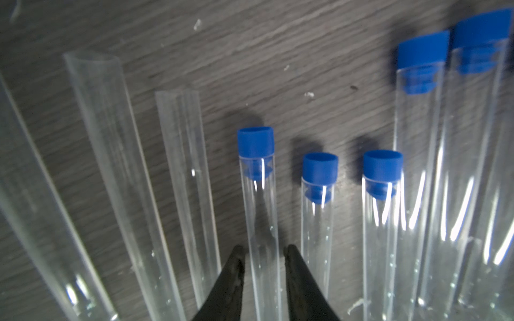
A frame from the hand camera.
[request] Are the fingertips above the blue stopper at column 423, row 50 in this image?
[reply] no
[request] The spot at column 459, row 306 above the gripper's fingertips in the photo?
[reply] no
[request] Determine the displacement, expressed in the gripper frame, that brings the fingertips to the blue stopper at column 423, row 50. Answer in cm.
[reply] 6.6 to the right; 9.1 up; 2.0 forward
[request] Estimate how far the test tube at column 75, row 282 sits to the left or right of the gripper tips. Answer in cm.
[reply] 9.5 to the left
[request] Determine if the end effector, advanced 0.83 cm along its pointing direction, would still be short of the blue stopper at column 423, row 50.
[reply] yes
